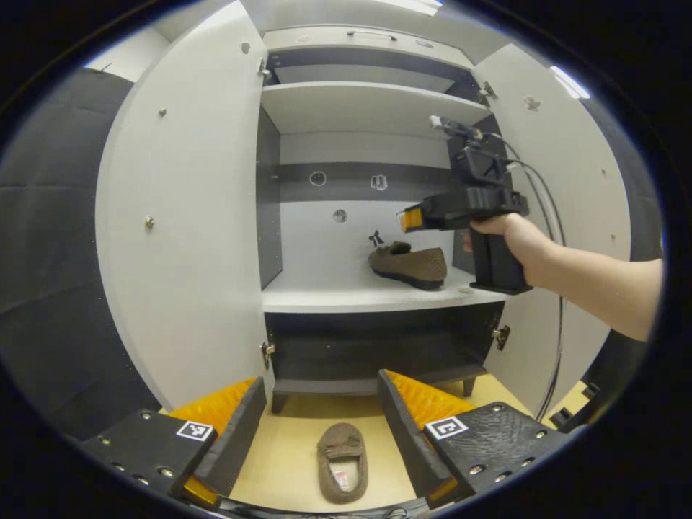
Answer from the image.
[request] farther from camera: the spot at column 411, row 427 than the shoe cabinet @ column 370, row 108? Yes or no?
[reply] No
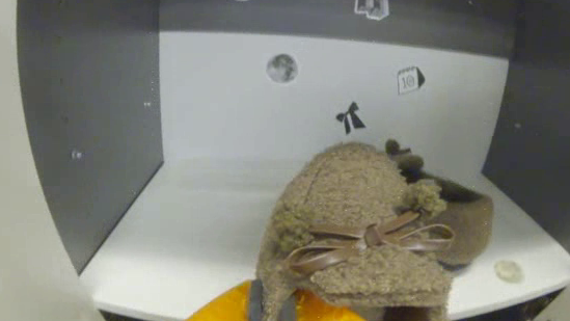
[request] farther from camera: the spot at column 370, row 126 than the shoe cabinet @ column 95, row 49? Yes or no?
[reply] Yes
